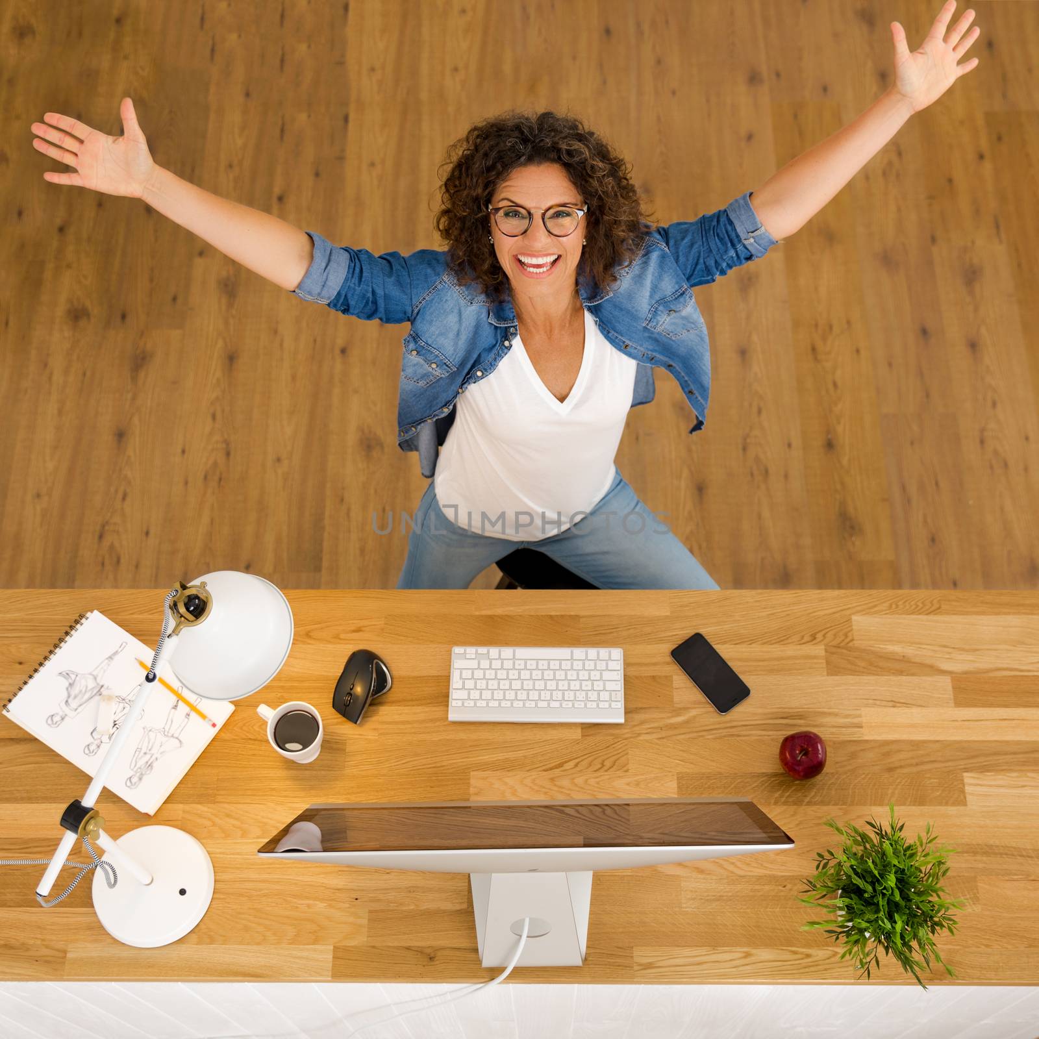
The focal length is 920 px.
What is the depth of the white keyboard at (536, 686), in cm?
154.2
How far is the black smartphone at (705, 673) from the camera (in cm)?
155.5
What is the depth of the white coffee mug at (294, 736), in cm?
147.6
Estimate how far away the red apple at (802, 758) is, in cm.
145.3
